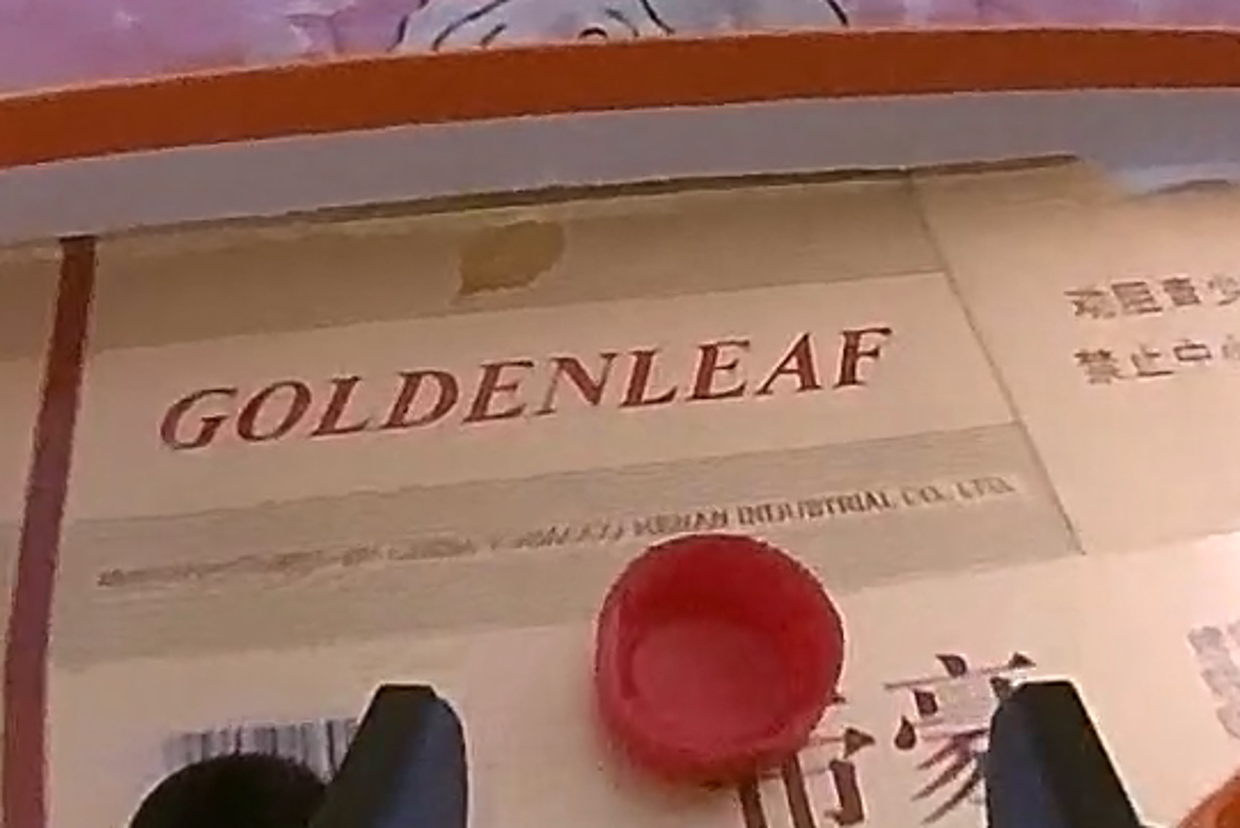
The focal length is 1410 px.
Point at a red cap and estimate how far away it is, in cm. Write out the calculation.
Pixel: (720, 641)
Edge pixels: (594, 659), (842, 659)
Apparent span = 842 - 594 = 248 px
Real span ~ 3.0 cm
Depth = focal length * real span / apparent span = 1410 * 3.0 / 248 = 17.1 cm
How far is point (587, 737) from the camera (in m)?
0.17
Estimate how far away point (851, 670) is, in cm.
18.3
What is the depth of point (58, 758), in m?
0.16
